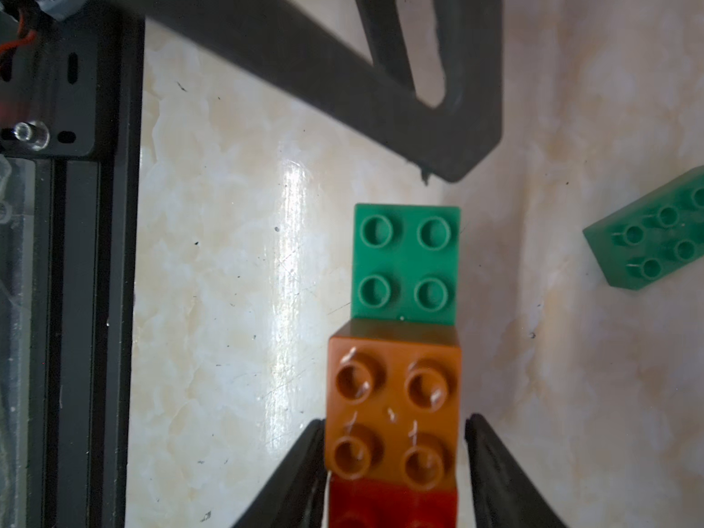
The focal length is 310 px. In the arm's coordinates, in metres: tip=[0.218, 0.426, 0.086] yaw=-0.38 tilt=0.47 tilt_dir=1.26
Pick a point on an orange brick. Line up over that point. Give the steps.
Orange brick: at (393, 377)
Spot straight below the gripper: (400, 438)
Offset right in the picture ≈ 0.000 m
Offset up in the picture ≈ 0.025 m
Picture right, in the arm's axes = (cos(yaw), sin(yaw)) = (cos(-0.38), sin(-0.38)) = (0.929, -0.371)
Picture up, in the arm's axes = (-sin(yaw), cos(yaw)) = (0.371, 0.929)
Move = offset right · picture right + offset up · picture up = 0.000 · (0.929, -0.371) + 0.025 · (0.371, 0.929) = (0.009, 0.023) m
Goal = tip + move = (0.218, 0.426) + (0.009, 0.023) = (0.227, 0.449) m
Distance to move = √(0.009² + 0.023²) = 0.025 m
Lined up already (within 0.02 m)? 0.025 ≥ 0.02, so no
